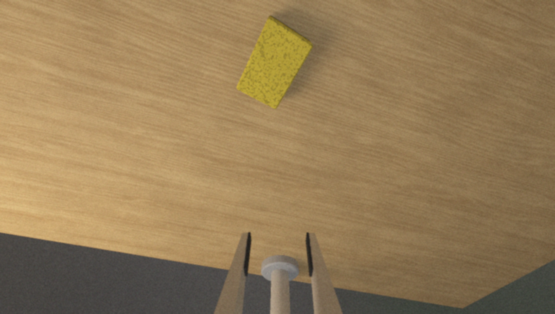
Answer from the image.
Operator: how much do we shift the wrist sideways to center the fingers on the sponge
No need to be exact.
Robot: Left: 5 mm.
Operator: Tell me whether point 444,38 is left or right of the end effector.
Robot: Right.
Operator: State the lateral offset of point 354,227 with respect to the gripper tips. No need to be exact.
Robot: Right: 156 mm.
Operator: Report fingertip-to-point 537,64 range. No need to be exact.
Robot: 387 mm.
